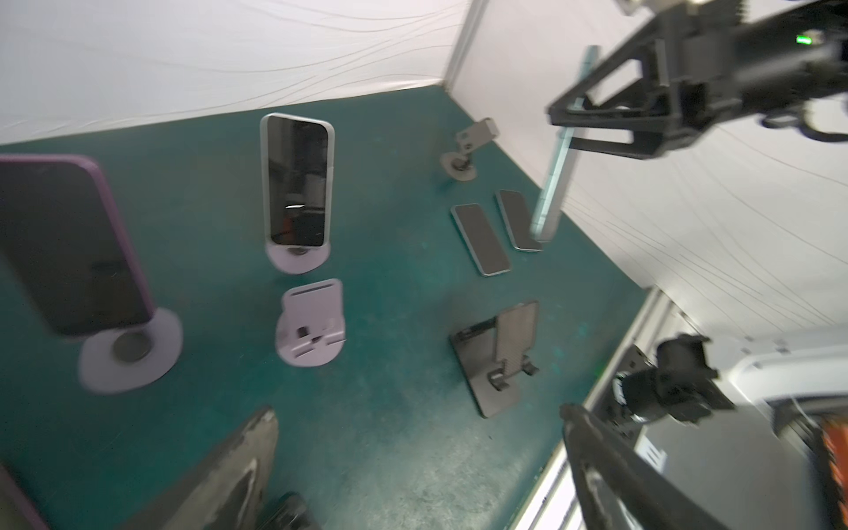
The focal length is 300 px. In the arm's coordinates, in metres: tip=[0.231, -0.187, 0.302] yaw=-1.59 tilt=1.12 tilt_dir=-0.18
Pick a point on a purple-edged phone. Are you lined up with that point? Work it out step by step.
Purple-edged phone: at (75, 225)
Where the gripper would land if lowered vertically: (334, 467)
Gap right in the image ≈ -0.227 m
Gap up in the image ≈ 0.133 m
Image right, in the arm's axes = (cos(yaw), sin(yaw)) = (cos(-1.59), sin(-1.59)) = (-0.019, -1.000)
Image up, in the arm's axes = (-sin(yaw), cos(yaw)) = (1.000, -0.019)
Move = gap right × image right + gap up × image up = -0.227 × (-0.019, -1.000) + 0.133 × (1.000, -0.019) = (0.137, 0.224) m
Target = tip + move = (0.231, -0.187) + (0.137, 0.224) = (0.368, 0.037) m
Length of the move = √(0.137² + 0.224²) = 0.263 m
Lined up (within 0.02 m)? 0.263 ≥ 0.02, so no
